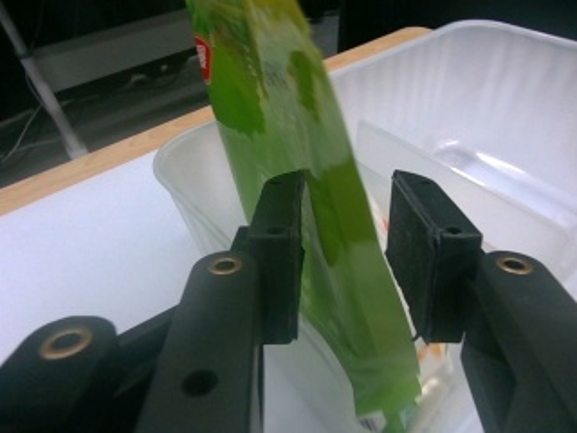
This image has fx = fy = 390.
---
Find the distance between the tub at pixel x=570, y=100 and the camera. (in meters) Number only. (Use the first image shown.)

0.220

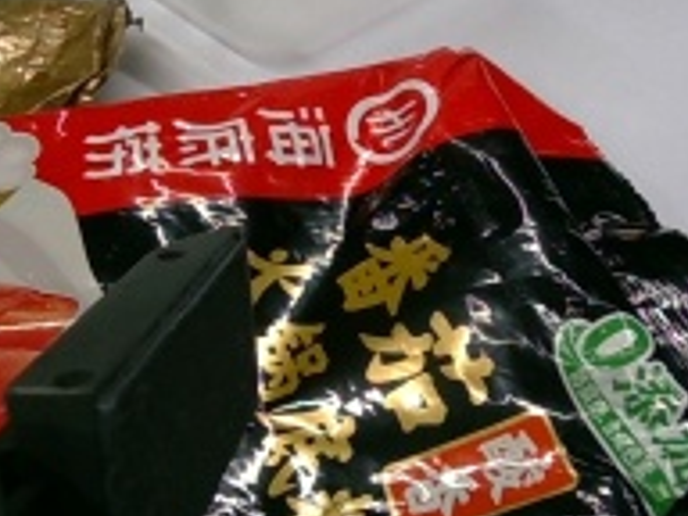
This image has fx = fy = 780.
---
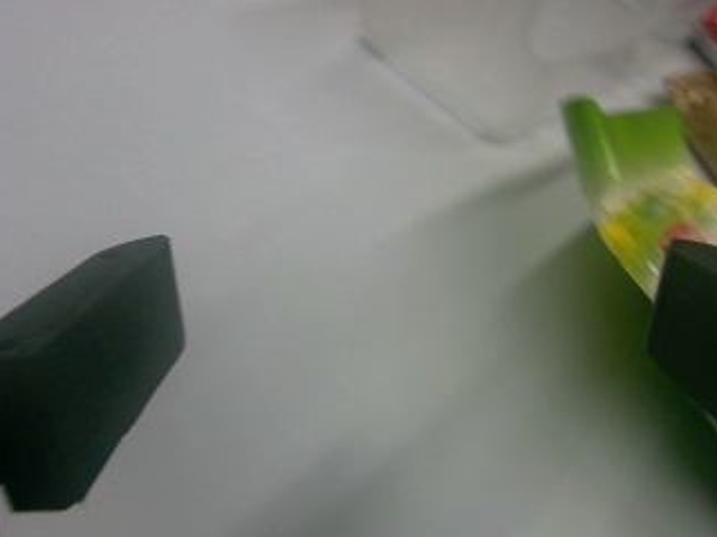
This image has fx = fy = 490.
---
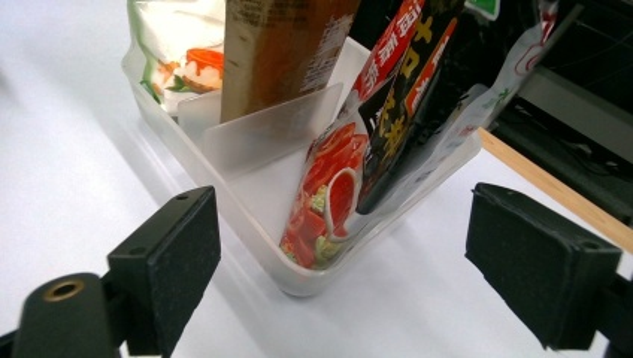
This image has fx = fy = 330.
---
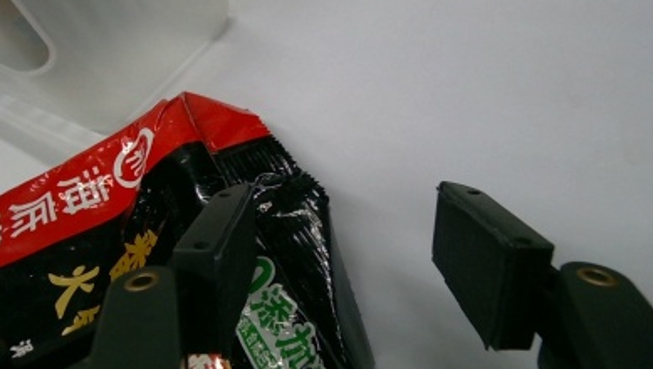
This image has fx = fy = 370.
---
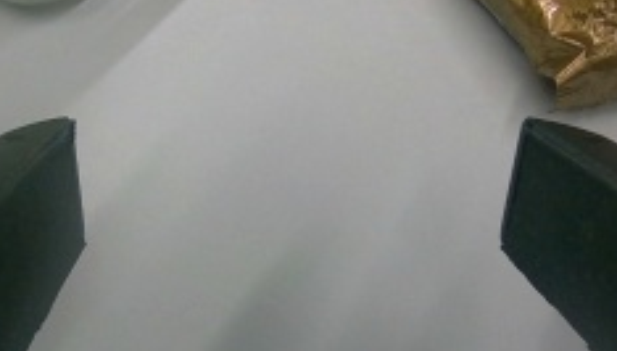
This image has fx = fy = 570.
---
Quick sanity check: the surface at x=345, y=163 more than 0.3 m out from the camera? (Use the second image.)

no

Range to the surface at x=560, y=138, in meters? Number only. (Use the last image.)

0.081

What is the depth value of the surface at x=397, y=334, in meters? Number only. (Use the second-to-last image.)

0.122

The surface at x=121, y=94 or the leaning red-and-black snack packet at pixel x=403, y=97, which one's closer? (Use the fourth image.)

leaning red-and-black snack packet at pixel x=403, y=97

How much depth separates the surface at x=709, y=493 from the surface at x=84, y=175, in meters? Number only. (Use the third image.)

0.037

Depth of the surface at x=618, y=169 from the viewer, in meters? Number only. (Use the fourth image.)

1.608

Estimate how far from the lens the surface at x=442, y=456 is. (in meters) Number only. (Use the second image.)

0.141

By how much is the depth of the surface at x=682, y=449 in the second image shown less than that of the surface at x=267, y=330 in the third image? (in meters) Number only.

0.034

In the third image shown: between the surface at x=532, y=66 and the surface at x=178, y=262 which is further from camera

surface at x=532, y=66

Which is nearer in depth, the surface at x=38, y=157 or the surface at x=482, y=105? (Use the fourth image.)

surface at x=482, y=105

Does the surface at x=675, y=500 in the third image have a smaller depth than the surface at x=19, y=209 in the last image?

no

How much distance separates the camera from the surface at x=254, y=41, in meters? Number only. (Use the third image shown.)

0.269

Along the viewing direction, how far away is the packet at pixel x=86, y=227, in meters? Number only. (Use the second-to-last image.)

0.135

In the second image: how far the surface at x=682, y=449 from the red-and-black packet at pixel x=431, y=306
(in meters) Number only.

0.055

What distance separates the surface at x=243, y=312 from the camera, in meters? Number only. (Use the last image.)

0.133

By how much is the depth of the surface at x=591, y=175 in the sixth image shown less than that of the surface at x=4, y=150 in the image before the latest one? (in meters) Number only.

0.160

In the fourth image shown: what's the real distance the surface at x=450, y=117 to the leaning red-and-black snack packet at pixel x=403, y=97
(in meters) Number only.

0.029

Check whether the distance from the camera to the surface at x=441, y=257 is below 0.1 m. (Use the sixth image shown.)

no

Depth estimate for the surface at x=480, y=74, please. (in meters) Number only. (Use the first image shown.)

0.257

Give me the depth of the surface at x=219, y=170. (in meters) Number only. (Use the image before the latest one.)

0.130

